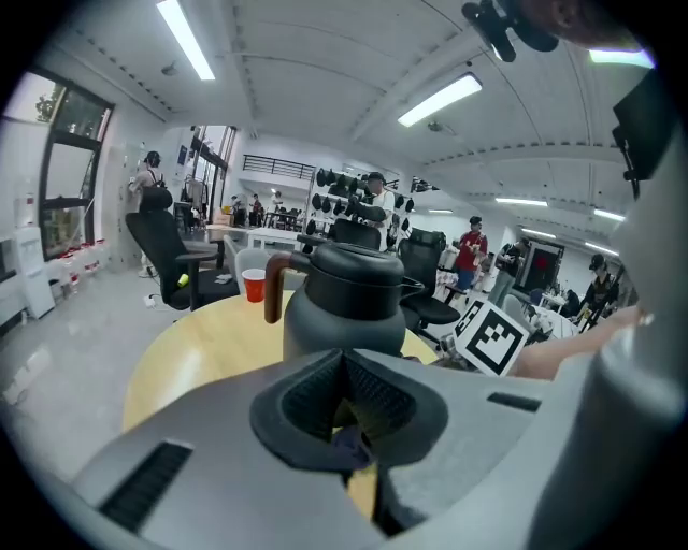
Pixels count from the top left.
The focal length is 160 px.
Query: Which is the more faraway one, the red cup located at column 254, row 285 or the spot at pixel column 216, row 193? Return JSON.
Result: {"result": "spot at pixel column 216, row 193"}
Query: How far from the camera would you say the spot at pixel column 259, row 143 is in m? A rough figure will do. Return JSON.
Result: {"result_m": 6.1}
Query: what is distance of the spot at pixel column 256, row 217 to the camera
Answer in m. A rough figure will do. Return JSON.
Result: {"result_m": 6.7}
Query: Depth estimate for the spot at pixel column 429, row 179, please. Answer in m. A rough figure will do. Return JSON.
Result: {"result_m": 3.7}
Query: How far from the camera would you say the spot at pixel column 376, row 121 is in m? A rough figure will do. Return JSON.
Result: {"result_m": 2.1}
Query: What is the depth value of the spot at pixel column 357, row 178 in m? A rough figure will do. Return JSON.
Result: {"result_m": 2.6}
